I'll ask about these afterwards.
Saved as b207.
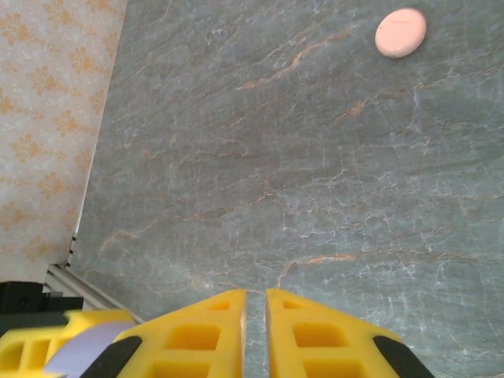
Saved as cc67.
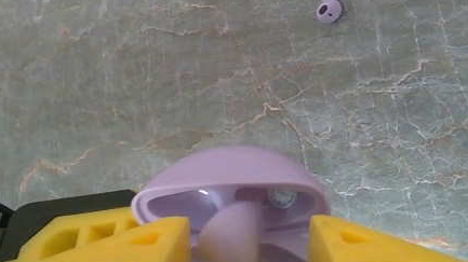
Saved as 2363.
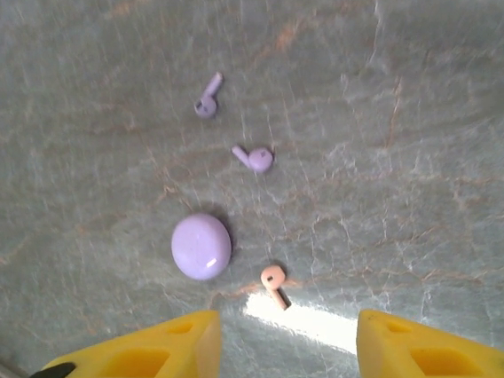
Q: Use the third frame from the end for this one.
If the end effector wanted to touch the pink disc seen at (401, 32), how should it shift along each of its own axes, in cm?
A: 15.2 to the right, 7.8 up and 28.7 forward
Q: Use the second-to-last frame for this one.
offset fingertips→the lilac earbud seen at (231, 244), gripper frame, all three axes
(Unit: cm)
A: 0.4 to the left, 0.4 down and 0.1 forward
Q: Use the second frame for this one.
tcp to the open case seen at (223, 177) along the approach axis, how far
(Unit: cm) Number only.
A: 0.8
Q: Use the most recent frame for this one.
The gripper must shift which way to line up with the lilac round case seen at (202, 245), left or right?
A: left
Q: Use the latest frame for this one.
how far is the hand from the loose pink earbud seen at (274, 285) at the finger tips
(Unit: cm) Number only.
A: 14.7
